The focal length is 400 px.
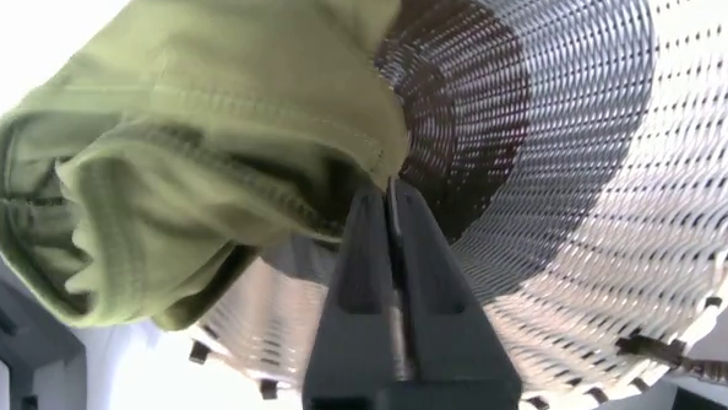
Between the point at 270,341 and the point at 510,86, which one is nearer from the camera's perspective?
the point at 270,341

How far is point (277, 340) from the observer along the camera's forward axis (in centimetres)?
20.9

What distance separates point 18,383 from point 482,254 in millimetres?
509

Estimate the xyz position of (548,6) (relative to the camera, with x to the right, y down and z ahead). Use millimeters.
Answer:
(210, -226, 451)

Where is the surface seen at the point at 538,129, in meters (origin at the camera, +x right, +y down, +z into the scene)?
(0.226, -0.098, 0.518)

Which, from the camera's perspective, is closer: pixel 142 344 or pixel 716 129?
pixel 716 129

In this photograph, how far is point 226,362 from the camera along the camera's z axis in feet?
0.555

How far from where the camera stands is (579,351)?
0.247m

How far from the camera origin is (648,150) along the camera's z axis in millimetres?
373

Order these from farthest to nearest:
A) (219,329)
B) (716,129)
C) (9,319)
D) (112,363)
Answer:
(112,363)
(9,319)
(716,129)
(219,329)

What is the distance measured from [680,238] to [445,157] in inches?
14.93

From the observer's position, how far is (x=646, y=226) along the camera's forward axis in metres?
0.314

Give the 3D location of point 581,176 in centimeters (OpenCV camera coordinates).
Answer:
(22.7, -3.0, 41.9)

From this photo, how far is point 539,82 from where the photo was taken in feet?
1.707

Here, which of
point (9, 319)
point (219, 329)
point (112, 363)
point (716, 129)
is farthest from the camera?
point (112, 363)

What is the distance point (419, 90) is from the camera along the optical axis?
628 millimetres

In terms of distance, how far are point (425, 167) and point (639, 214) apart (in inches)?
13.40

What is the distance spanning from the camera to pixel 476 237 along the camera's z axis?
1.603ft

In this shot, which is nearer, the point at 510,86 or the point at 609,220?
the point at 609,220

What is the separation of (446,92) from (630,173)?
0.323 meters

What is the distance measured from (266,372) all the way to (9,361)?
1.303ft

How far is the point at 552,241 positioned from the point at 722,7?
0.832 ft

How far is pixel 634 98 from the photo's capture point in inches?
16.38
